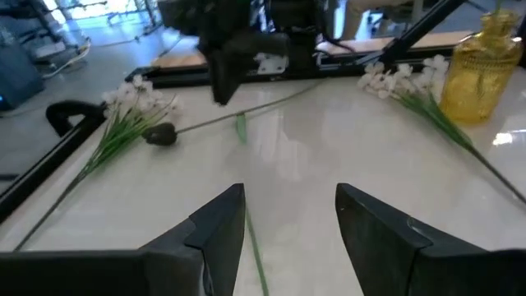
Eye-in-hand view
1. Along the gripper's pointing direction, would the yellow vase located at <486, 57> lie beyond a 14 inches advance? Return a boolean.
false
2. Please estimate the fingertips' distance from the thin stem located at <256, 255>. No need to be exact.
7 inches
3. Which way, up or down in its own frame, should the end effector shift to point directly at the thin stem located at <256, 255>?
down
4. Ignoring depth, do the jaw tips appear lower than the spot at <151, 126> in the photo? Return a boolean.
true
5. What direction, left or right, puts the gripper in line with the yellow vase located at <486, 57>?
right
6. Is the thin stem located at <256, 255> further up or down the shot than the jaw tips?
down
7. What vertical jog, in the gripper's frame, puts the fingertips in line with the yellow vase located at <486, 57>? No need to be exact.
2 inches up
